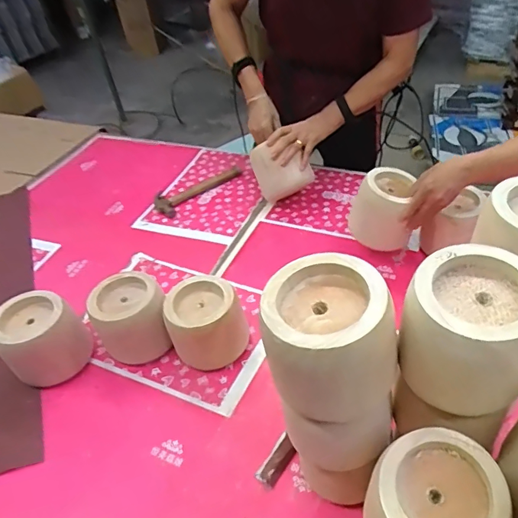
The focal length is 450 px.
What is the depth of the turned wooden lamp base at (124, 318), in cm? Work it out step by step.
Opposite edges: (128, 271), (129, 365)
Physical span ≈ 17.8 cm
Apparent span = √((129 - 128)² + (365 - 271)²) = 94 px
Depth = focal length · physical span / apparent span = 450 · 17.8 / 94 = 85.2 cm
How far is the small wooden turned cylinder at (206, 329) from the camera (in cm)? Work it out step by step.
Opposite edges: (205, 275), (205, 371)
Physical span ≈ 17.7 cm
Apparent span = 371 - 275 = 96 px
Depth = focal length · physical span / apparent span = 450 · 17.7 / 96 = 83.0 cm
